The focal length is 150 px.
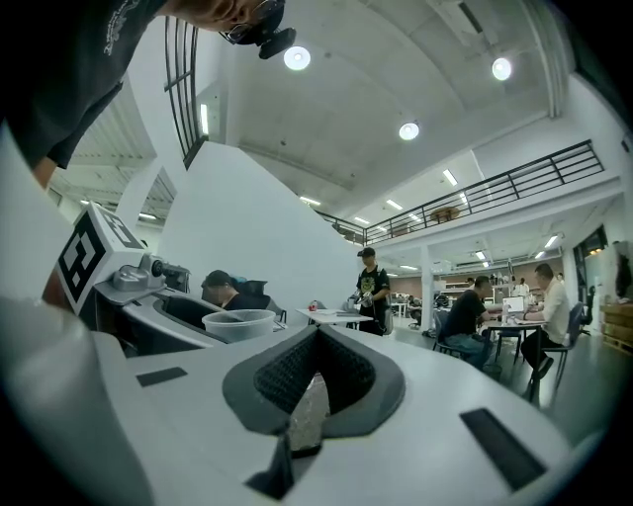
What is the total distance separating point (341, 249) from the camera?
11.021 feet

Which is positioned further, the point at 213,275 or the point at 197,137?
the point at 197,137

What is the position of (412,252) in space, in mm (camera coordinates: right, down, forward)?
(3058, -9, 4346)

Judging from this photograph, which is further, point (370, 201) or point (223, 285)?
point (370, 201)

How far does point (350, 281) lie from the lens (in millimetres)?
3365

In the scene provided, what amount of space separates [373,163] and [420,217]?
2.74 meters

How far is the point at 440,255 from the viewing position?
421.6 centimetres

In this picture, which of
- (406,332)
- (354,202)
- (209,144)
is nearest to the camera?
(209,144)

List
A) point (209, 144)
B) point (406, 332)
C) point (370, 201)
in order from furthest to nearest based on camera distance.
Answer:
1. point (370, 201)
2. point (406, 332)
3. point (209, 144)

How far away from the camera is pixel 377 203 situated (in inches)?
272.84

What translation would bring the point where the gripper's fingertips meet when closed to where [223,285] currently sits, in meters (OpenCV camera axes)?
(-0.725, 0.197, 0.926)

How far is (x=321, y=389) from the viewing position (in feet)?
1.48

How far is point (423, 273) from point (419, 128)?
449.8 cm

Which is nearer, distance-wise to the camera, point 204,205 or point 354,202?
point 204,205

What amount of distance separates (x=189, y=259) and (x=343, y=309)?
9.998 ft

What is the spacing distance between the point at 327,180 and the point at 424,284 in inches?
215.58

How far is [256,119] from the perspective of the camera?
12.327 ft

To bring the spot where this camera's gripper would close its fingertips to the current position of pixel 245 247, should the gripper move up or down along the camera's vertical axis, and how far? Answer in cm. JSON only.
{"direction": "up", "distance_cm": 14.0}

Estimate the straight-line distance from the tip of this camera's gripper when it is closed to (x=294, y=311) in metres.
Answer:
2.68

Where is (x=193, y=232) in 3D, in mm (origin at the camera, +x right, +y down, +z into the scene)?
(-1966, -318, 1958)

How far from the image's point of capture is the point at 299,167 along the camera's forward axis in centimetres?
571.4

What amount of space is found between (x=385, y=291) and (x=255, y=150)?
6.41 metres

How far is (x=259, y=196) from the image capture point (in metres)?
2.59

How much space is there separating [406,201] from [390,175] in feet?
7.42

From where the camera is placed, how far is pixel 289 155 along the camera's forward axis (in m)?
5.31

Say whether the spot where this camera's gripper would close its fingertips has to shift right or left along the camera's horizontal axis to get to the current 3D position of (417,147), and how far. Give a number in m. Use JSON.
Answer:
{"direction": "right", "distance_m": 3.228}

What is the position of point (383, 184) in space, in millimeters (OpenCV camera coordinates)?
(2529, -2652, 5225)
